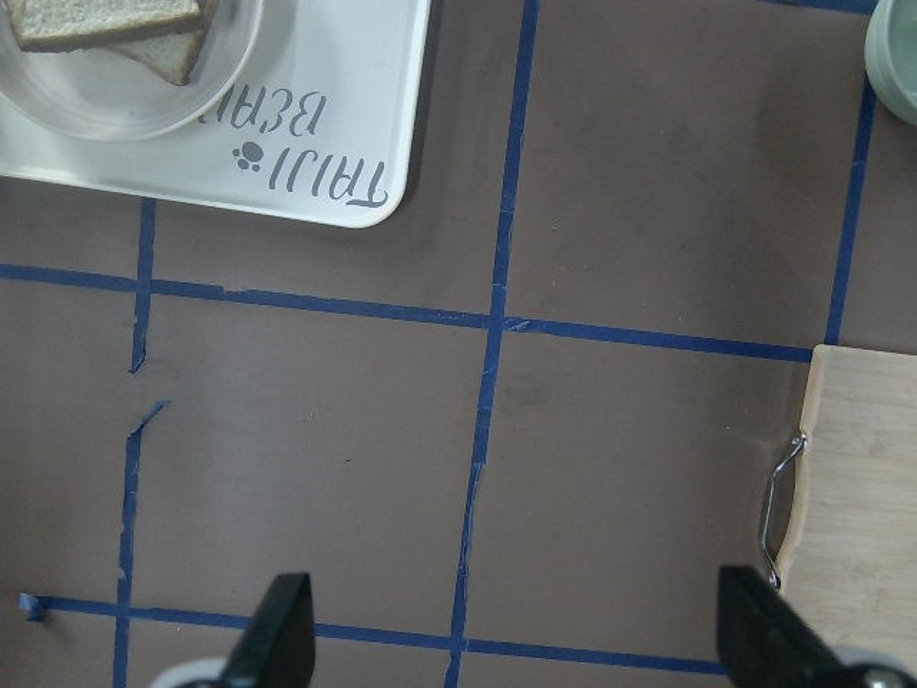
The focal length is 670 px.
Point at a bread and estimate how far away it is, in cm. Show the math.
Position in the image: (46, 25)
Opposite edges: (12, 25), (202, 25)
Size in the image = 202 - 12 = 190 px
Real size ≈ 10.7 cm
Depth = focal length × real size / size in the image = 670 × 10.7 / 190 = 37.7 cm
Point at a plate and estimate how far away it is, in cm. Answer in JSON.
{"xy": [93, 93], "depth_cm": 44.5}
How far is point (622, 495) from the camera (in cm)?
48.0
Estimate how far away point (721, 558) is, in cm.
48.5
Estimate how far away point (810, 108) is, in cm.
45.2
